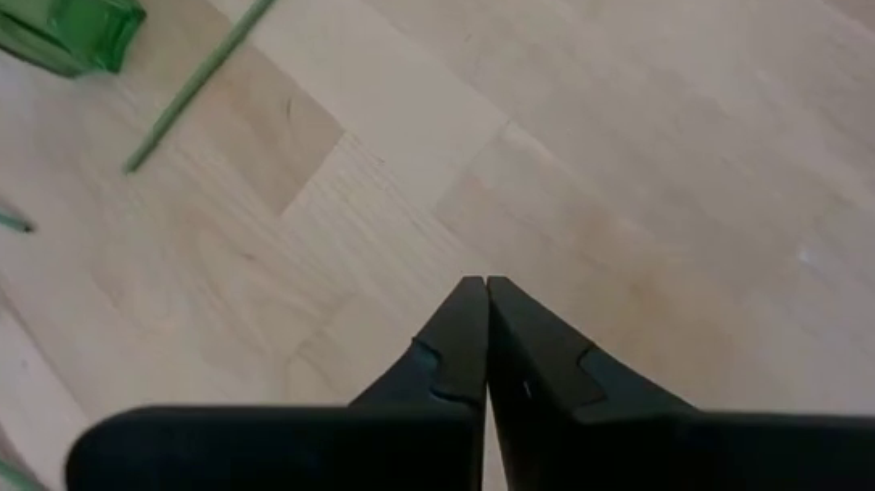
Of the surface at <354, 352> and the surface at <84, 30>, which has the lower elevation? surface at <354, 352>
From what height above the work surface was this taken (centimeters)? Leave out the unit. 19.2
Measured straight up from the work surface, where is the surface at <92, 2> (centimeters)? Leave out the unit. 2.2
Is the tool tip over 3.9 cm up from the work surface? yes
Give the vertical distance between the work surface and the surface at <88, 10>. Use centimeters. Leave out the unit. 2.2
